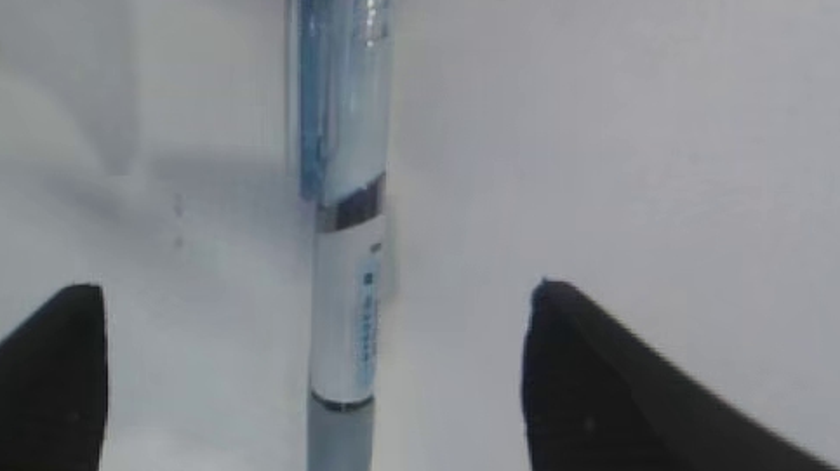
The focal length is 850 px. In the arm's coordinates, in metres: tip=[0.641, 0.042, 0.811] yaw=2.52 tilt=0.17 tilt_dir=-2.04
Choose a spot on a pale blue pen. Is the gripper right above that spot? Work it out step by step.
Pale blue pen: pixel (348, 202)
Where the gripper would land: (316, 275)
Gap right in the picture ≈ 0.005 m
Gap up in the picture ≈ 0.013 m
Picture right, in the arm's axes = (cos(yaw), sin(yaw)) = (cos(2.52), sin(2.52)) = (-0.813, 0.582)
Picture up, in the arm's axes = (-sin(yaw), cos(yaw)) = (-0.582, -0.813)
Move = gap right * picture right + gap up * picture up = 0.005 * (-0.813, 0.582) + 0.013 * (-0.582, -0.813) = (-0.012, -0.008) m
New position = tip + move = (0.641, 0.042) + (-0.012, -0.008) = (0.629, 0.034) m
Distance to move = sqrt((-0.012)^2 + (-0.008)^2) = 0.014 m
Lined up (within 0.02 m)? 0.014 < 0.02, so yes
